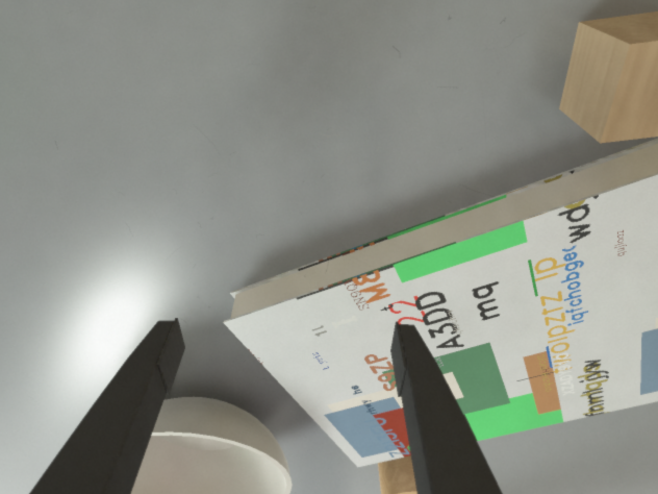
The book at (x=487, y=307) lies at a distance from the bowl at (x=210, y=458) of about 21.0 cm.
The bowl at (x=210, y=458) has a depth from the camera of 27.7 cm.
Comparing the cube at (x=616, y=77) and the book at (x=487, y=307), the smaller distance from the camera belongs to the cube.
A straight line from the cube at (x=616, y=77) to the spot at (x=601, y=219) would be 5.4 cm long.
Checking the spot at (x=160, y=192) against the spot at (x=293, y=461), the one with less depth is the spot at (x=160, y=192).
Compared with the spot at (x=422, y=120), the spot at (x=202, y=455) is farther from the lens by 13.4 cm.
